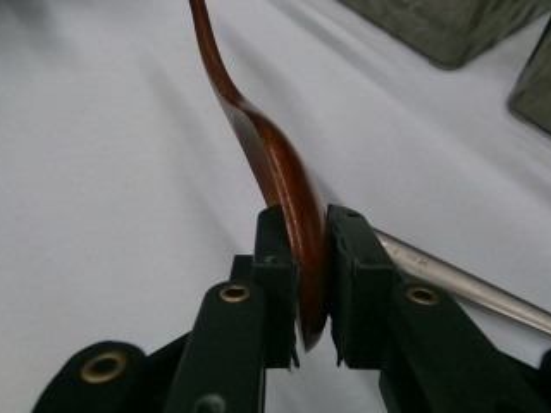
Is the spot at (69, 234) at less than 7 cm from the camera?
Nope

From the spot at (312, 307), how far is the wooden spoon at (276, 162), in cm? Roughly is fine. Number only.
3

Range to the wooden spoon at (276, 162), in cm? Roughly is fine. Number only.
9

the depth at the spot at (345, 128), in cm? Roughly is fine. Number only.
18

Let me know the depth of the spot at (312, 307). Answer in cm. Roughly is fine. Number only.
8

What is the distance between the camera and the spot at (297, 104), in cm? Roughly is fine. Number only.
19

